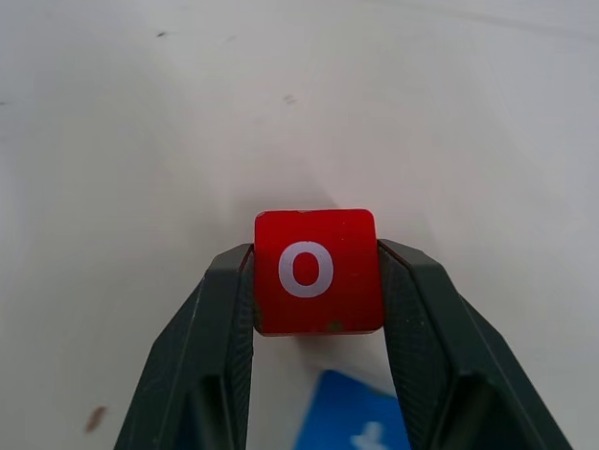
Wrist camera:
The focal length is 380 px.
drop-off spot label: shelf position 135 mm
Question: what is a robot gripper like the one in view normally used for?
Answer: it's used for grabbing, holding and moving objects.

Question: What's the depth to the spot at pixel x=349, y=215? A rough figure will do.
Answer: Approx. 10 cm

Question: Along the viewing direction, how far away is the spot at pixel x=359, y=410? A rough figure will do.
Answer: Approx. 10 cm

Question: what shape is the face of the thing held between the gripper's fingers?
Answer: it's roughly square with slightly rounded corners.

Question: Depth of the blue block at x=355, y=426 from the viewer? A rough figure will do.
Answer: Approx. 9 cm

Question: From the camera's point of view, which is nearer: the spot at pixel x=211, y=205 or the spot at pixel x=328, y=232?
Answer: The spot at pixel x=328, y=232

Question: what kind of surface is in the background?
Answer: a plain whitish surface with a few marks

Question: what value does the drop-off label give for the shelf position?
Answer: 135 mm

